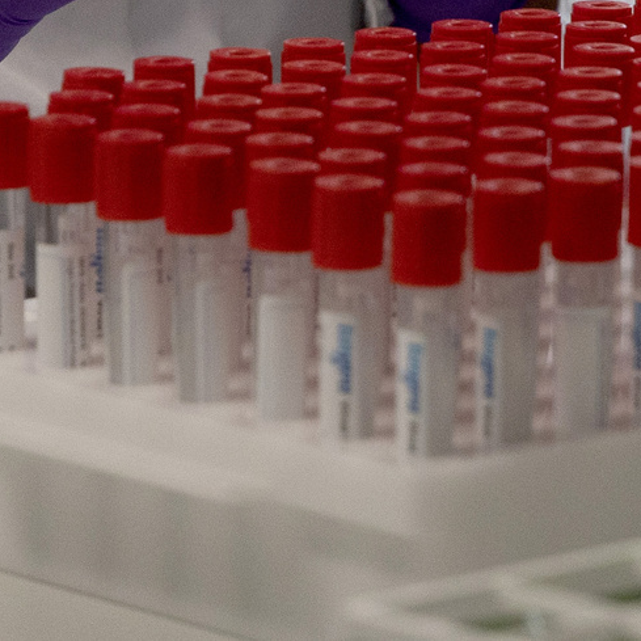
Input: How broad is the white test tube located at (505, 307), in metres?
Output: Somewhere near 0.015 m.
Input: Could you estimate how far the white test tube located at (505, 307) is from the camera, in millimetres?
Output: Around 677 mm.
